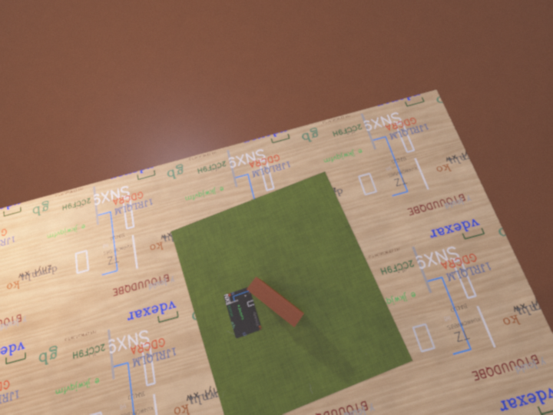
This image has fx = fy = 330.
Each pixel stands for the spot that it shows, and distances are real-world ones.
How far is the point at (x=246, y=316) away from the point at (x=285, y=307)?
12 cm
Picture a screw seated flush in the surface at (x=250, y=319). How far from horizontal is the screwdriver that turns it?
90°
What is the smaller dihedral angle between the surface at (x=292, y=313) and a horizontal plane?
0°
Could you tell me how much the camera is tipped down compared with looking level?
73°
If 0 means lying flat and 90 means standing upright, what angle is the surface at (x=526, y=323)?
0°
